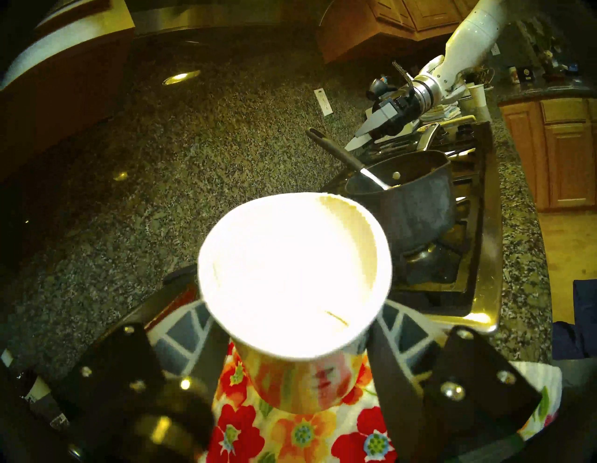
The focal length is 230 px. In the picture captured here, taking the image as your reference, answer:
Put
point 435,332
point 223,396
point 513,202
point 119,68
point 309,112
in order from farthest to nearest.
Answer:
point 309,112, point 513,202, point 119,68, point 223,396, point 435,332

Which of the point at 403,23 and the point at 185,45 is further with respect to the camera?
the point at 403,23

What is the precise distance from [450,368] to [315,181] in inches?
32.95

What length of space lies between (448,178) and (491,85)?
76.86 inches

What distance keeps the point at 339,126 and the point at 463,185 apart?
718 mm

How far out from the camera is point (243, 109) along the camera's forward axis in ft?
2.126

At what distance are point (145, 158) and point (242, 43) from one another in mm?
498

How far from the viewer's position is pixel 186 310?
83 millimetres

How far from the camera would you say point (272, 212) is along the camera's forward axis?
12.1 centimetres

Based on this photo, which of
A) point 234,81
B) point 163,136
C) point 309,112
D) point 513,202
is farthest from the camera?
point 309,112

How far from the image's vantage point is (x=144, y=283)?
1.513 ft

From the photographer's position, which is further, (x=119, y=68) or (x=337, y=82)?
(x=337, y=82)

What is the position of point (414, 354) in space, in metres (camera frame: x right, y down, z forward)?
(0.038, 0.039, 0.068)

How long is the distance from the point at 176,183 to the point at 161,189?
0.126 ft

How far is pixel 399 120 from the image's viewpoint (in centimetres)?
39.4

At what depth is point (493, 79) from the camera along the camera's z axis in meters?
1.307

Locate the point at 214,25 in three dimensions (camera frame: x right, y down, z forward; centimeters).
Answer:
(-23.2, -57.0, 52.1)

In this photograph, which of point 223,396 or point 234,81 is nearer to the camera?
point 223,396

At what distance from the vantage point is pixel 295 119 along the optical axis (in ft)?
2.620

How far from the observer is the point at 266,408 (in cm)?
22.3

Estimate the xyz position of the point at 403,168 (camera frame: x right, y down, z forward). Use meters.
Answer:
(0.180, -0.109, 0.374)

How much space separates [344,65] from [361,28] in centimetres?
27.1

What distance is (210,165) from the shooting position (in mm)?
578
